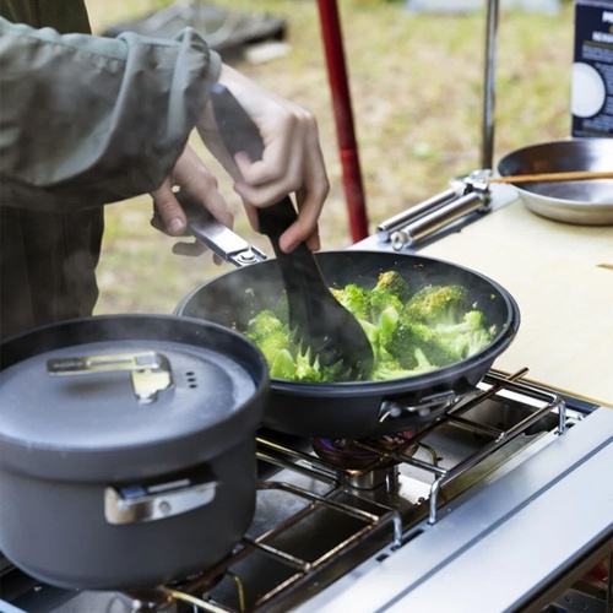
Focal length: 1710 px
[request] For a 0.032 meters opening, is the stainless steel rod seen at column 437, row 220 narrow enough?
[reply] Yes
